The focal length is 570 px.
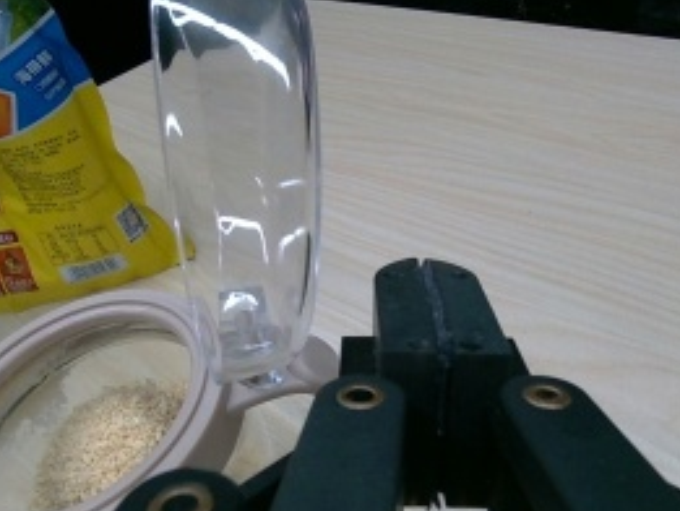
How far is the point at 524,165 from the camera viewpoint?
1.148ft

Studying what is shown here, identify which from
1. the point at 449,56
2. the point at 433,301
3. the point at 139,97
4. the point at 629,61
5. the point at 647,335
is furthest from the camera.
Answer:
the point at 139,97

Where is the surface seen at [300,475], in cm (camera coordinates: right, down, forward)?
(-0.4, 2.3, 5.9)

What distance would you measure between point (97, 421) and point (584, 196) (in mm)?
271

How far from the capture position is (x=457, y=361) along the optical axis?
0.08m

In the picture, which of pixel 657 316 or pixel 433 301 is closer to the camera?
pixel 433 301

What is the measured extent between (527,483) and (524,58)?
465 millimetres

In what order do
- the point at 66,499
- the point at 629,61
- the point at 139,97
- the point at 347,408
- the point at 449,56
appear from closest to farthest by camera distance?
the point at 347,408, the point at 66,499, the point at 629,61, the point at 449,56, the point at 139,97

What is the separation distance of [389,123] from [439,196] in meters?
0.10

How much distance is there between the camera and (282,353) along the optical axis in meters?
0.14

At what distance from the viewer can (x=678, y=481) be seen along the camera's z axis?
191 millimetres

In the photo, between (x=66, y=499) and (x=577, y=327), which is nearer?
(x=66, y=499)

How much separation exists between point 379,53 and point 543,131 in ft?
0.66

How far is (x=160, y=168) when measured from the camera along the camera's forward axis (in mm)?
425

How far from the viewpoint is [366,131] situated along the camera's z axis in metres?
0.41

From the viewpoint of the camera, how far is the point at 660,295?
25.5cm

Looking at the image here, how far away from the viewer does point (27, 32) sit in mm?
244

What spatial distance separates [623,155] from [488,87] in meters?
0.13

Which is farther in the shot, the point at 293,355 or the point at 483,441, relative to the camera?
the point at 293,355

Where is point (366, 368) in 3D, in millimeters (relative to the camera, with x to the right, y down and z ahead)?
(4, 18, 91)

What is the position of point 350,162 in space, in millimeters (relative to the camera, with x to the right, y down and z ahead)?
(8, -63, 387)

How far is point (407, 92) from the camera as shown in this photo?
451mm

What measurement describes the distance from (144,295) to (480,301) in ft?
0.36
